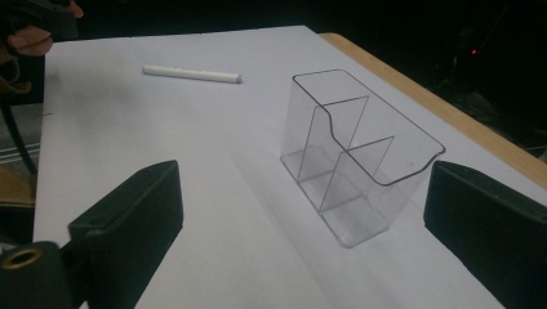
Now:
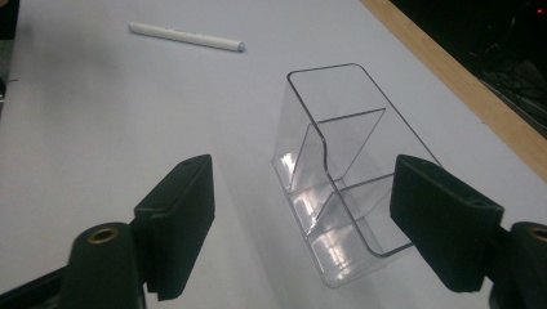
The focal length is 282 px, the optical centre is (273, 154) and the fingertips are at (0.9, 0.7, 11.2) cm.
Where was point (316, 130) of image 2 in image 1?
[322, 109]
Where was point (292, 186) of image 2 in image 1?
[301, 173]
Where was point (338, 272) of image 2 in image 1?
[352, 234]
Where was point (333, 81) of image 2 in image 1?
[326, 81]
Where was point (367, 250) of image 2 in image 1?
[375, 184]
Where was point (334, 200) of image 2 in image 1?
[344, 157]
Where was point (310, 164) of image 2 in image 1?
[318, 141]
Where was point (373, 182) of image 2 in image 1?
[375, 143]
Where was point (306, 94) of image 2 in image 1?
[309, 88]
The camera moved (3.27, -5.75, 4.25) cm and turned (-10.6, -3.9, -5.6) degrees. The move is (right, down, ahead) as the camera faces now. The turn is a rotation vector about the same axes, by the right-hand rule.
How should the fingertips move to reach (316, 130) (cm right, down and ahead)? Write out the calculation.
In image 1: (322, 109)
Lens distortion: small
With the camera's turn undone = (322, 109) rotated by (10.6, 3.9, 5.6) degrees = (352, 59)
Disparity in y = 59 - 130 = -71 px
Pixels from centre = 59 - 154 = -95 px
Depth = (focal length · move down - pixels from centre · move ahead) / disparity = (282 · (-5.75) - (-95) · 4.25) / (-71) = (-1621.5 - (-403.75)) / (-71) = -1217.75 / (-71) = 17.2 cm
Right of the camera = (x - centre x) · depth / focal length = (316 - 273) · 17.2 / 282 = 2.6 cm
Down from the camera = (y - centre y) · depth / focal length = (130 - 154) · 17.2 / 282 = -1.5 cm
From the fingertips = (right, down, depth) - fingertips = (2.6, -1.5, 17.2) - (0.9, 0.7, 11.2) = (1.7, -2.2, 6.0) cm
If I closed now, would that point be between the fingertips? no
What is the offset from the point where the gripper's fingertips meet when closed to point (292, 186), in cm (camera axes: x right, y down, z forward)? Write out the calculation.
In image 1: (301, 173)
Lens distortion: small
With the camera's turn undone = (301, 173) rotated by (10.6, 3.9, 5.6) degrees = (321, 124)
Disparity in y = 124 - 186 = -62 px
Pixels from centre = 124 - 154 = -30 px
Depth = (focal length · move down - pixels from centre · move ahead) / disparity = (282 · (-5.75) - (-30) · 4.25) / (-62) = (-1621.5 - (-127.5)) / (-62) = -1494 / (-62) = 24.1 cm
Right of the camera = (x - centre x) · depth / focal length = (292 - 273) · 24.1 / 282 = 1.6 cm
Down from the camera = (y - centre y) · depth / focal length = (186 - 154) · 24.1 / 282 = 2.7 cm
From the fingertips = (right, down, depth) - fingertips = (1.6, 2.7, 24.1) - (0.9, 0.7, 11.2) = (0.7, 2.0, 12.9) cm
If I closed now, would that point be between the fingertips? no
